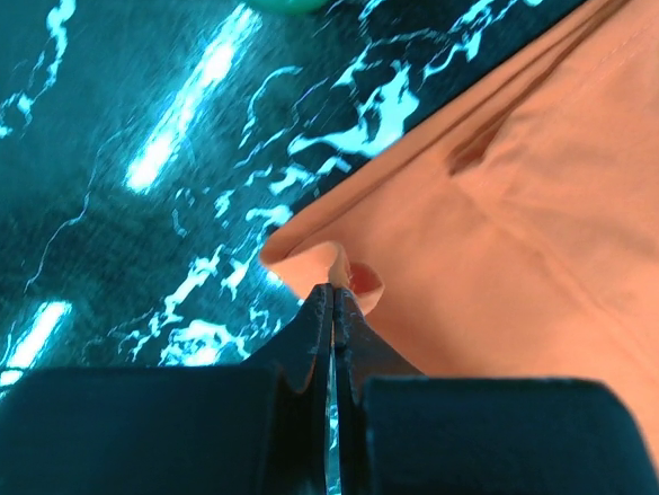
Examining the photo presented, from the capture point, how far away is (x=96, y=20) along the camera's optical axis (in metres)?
0.168

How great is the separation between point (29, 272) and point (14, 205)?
3.5cm

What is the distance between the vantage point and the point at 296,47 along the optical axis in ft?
0.561

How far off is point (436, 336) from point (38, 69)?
0.709 feet

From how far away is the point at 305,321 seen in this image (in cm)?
11.0

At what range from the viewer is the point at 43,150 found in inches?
7.50

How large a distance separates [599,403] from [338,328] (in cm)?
7.8

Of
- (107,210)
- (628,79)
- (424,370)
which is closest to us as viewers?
(424,370)

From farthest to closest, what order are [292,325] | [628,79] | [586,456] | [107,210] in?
[107,210] > [628,79] > [292,325] > [586,456]

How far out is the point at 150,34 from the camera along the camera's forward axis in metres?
0.170

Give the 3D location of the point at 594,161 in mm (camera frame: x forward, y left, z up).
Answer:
(184, -113, 37)

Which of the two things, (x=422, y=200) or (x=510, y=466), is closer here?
(x=510, y=466)

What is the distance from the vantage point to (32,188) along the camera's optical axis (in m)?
0.199

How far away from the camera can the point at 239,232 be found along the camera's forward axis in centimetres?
20.7

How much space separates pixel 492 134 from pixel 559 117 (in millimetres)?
27

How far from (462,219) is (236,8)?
0.417ft

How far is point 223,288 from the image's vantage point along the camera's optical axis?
22.1 centimetres

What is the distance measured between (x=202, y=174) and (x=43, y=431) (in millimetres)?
173

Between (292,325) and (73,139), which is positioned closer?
(292,325)

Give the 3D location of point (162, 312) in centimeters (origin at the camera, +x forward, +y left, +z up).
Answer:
(22.8, 8.6, -3.4)

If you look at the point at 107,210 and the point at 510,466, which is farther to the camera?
the point at 107,210

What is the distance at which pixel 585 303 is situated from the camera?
0.705ft

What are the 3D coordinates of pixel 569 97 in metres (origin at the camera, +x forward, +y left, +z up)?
(0.174, -0.097, 0.061)
